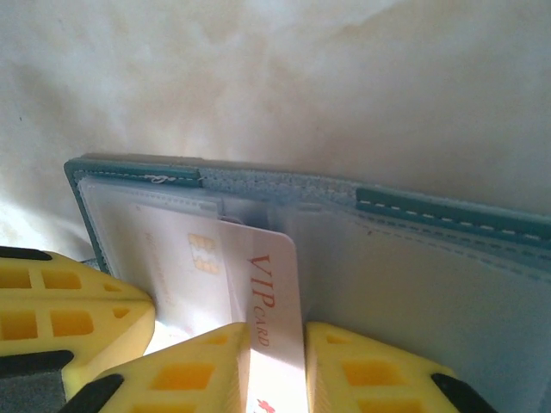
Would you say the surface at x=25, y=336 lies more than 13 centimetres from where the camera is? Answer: Nope.
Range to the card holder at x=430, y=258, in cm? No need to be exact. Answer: Around 7 centimetres.
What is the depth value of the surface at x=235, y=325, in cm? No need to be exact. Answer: Around 9 centimetres.
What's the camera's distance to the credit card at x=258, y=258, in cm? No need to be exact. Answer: Around 8 centimetres.
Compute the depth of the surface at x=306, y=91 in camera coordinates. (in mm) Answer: Around 68 millimetres.
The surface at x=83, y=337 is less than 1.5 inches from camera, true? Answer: Nope.
